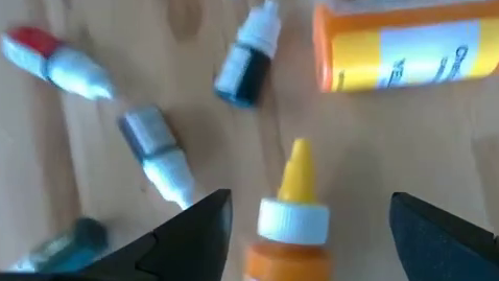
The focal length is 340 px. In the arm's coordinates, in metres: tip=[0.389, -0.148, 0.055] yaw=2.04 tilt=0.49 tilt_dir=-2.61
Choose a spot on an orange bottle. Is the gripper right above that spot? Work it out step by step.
Orange bottle: pixel (429, 38)
Going straight down, the gripper lands at: (316, 209)
Gap right in the image ≈ 0.042 m
Gap up in the image ≈ 0.061 m
Image right, in the arm's axes = (cos(yaw), sin(yaw)) = (cos(2.04), sin(2.04)) = (-0.452, 0.892)
Image up, in the arm's axes = (-sin(yaw), cos(yaw)) = (-0.892, -0.452)
Move = gap right × image right + gap up × image up = 0.042 × (-0.452, 0.892) + 0.061 × (-0.892, -0.452) = (-0.073, 0.010) m
New position = tip + move = (0.389, -0.148) + (-0.073, 0.010) = (0.316, -0.138) m
Length of the move = √((-0.073)² + 0.010²) = 0.074 m
Lined up (within 0.02 m)? 0.074 ≥ 0.02, so no
